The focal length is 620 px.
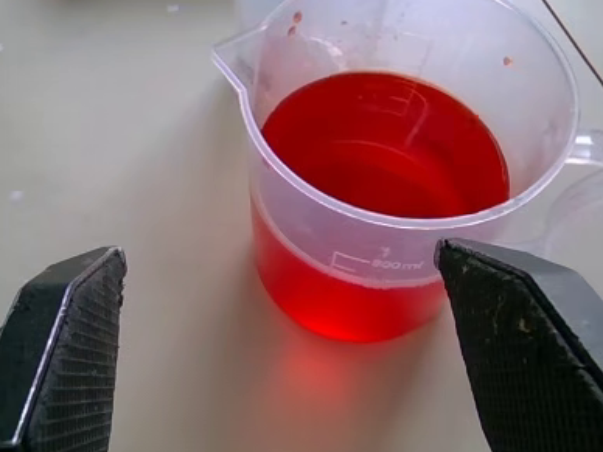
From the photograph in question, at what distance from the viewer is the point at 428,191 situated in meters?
0.239

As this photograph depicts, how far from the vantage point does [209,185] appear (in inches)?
10.93

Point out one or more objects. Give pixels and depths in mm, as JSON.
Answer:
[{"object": "red liquid", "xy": [384, 160], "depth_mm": 240}]

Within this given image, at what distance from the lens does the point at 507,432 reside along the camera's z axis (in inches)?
3.26

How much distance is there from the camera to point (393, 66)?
22.2 cm

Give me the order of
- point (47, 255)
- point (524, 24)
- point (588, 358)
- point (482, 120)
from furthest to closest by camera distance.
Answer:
1. point (47, 255)
2. point (482, 120)
3. point (524, 24)
4. point (588, 358)

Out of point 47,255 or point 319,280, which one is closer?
point 319,280

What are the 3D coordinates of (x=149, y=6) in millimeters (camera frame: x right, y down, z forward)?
(-82, -119, 326)

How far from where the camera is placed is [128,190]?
0.896 ft

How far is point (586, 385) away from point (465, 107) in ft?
0.552

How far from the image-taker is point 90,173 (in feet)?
0.906

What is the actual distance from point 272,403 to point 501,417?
161mm

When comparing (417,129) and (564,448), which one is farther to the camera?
(417,129)

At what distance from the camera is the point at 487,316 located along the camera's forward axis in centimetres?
8.9

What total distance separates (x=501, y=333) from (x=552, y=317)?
11mm

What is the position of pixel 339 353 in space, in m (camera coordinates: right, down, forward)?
(0.014, 0.051, 0.246)

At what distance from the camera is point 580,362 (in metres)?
0.068

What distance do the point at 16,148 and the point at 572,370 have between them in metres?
0.274
